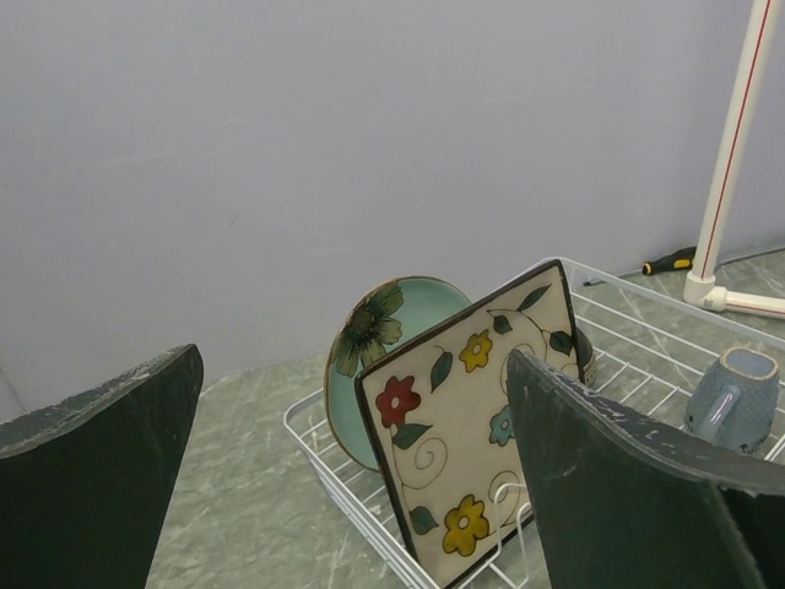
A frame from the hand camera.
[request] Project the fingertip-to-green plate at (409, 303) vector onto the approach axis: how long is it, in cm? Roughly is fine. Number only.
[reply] 25
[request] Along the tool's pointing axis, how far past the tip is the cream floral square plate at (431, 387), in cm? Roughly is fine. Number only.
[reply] 12
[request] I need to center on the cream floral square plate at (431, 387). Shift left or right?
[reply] right
